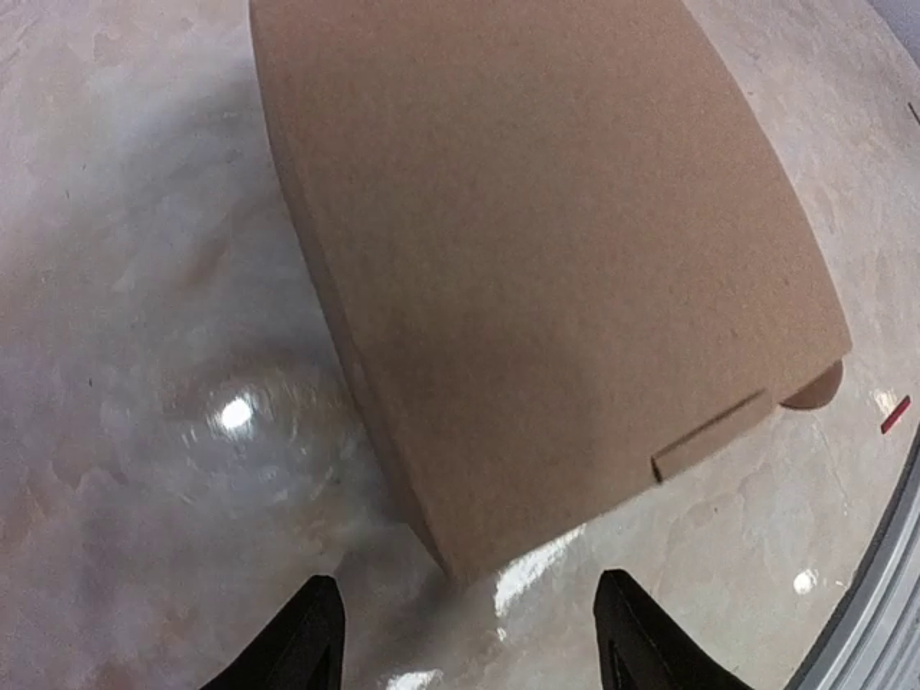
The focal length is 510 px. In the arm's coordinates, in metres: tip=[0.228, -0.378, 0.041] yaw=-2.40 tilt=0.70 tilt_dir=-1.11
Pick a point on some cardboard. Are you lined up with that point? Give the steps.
Cardboard: pixel (569, 272)
Spot straight below the gripper: (439, 565)
Offset right in the image ≈ 0.011 m
Offset up in the image ≈ 0.058 m
Image right, in the arm's axes = (cos(yaw), sin(yaw)) = (cos(-2.40), sin(-2.40)) = (-0.737, -0.675)
Image up, in the arm's axes = (-sin(yaw), cos(yaw)) = (0.675, -0.737)
Move = offset right × image right + offset up × image up = 0.011 × (-0.737, -0.675) + 0.058 × (0.675, -0.737) = (0.031, -0.050) m
Goal = tip + move = (0.228, -0.378) + (0.031, -0.050) = (0.259, -0.428) m
Length of the move = √(0.031² + (-0.050)²) = 0.059 m
Lined up (within 0.02 m)? 0.059 ≥ 0.02, so no
